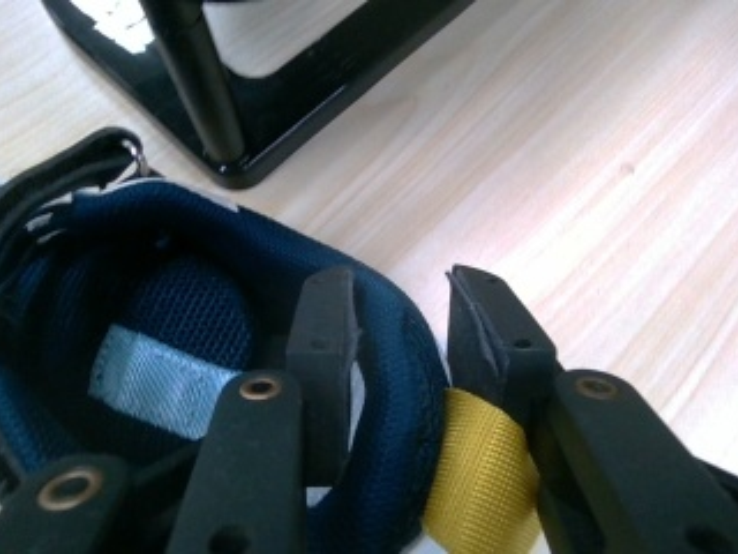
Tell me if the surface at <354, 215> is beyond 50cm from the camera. nope
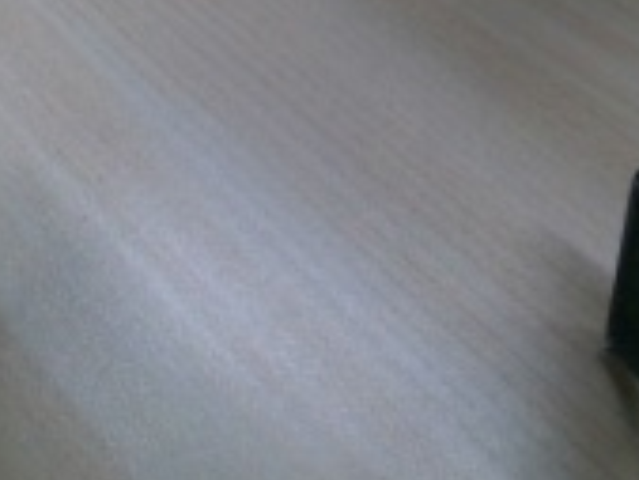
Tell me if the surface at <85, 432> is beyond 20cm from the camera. nope
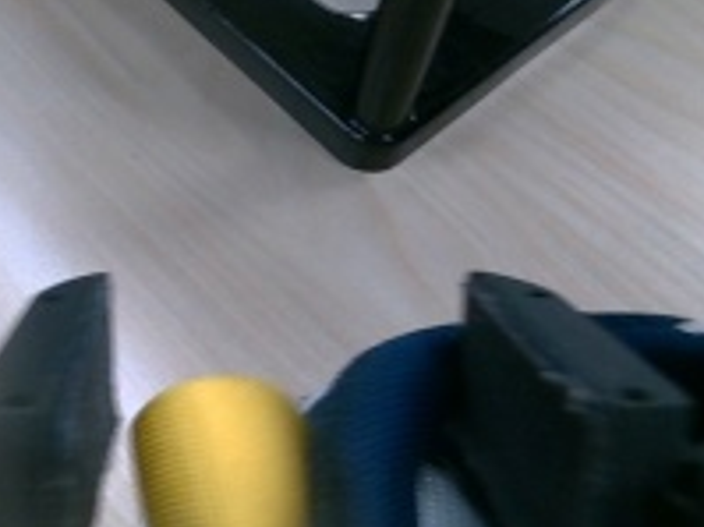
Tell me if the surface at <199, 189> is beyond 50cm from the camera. nope
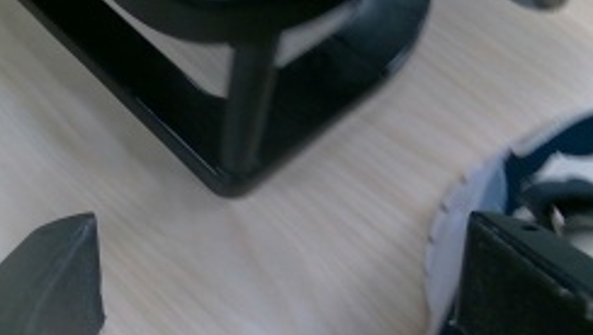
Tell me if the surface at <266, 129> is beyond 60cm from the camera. nope
